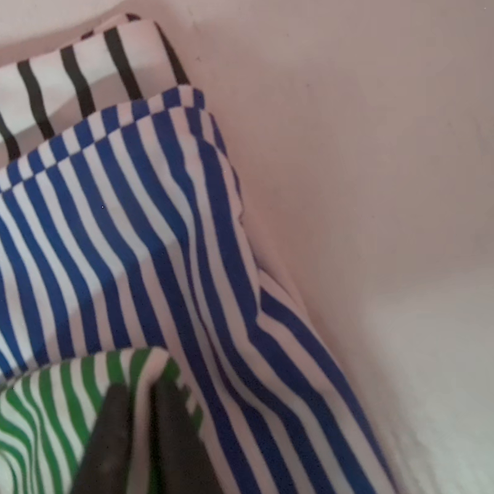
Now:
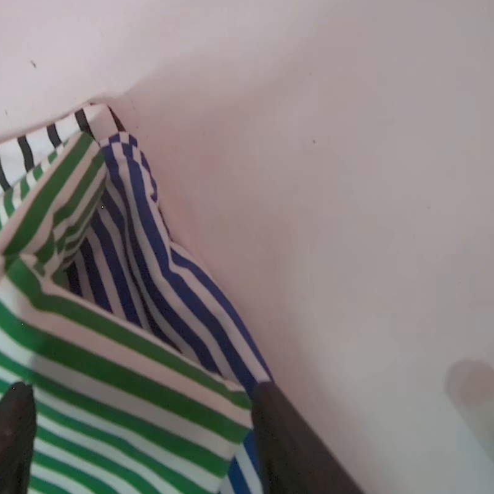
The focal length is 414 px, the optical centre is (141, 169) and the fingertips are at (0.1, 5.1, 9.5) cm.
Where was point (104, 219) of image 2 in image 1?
[161, 232]
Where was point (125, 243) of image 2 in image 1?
[193, 276]
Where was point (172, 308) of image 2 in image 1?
[261, 380]
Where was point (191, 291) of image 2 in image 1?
[289, 359]
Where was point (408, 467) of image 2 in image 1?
out of view
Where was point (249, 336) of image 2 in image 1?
[365, 422]
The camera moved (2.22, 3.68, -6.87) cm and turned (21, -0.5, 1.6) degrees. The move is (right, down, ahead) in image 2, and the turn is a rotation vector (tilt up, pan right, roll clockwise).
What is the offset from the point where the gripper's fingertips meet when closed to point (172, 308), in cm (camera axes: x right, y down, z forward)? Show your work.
Match in image 1: (261, 380)
Lens distortion: small
Without the rotation = (261, 380) rotated by (-21, 0.5, -1.6) degrees = (316, 625)
Shift in y = 625 − 308 = 317 px
Pixels from centre = 625 − 169 = 456 px
Depth = (focal length × move down − pixels from centre × move ahead) ÷ shift = (414 × 3.68 − 456 × (-6.87)) ÷ 317 = (1523.52 − (-3132.72)) ÷ 317 = 4656.24 ÷ 317 = 14.7 cm
Right of the camera ≈ 1.1 cm
Down from the camera ≈ 4.6 cm
From the fingertips = (right, down, depth) − fingertips = (1.1, 4.6, 14.7) − (0.1, 5.1, 9.5) = (1.0, -0.5, 5.2) cm
Would closing now pinch that exact spot? no
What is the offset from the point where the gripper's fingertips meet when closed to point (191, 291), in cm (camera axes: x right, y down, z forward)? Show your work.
Match in image 1: (289, 359)
Lens distortion: small
Without the rotation = (289, 359) rotated by (-21, 0.5, -1.6) degrees = (347, 587)
Shift in y = 587 − 291 = 296 px
Pixels from centre = 587 − 169 = 418 px
Depth = (focal length × move down − pixels from centre × move ahead) ÷ shift = (414 × 3.68 − 418 × (-6.87)) ÷ 296 = (1523.52 − (-2871.66)) ÷ 296 = 4395.18 ÷ 296 = 14.8 cm
Right of the camera ≈ 1.8 cm
Down from the camera ≈ 4.1 cm
From the fingertips = (right, down, depth) − fingertips = (1.8, 4.1, 14.8) − (0.1, 5.1, 9.5) = (1.7, -1.0, 5.3) cm
Would closing now pinch that exact spot? no
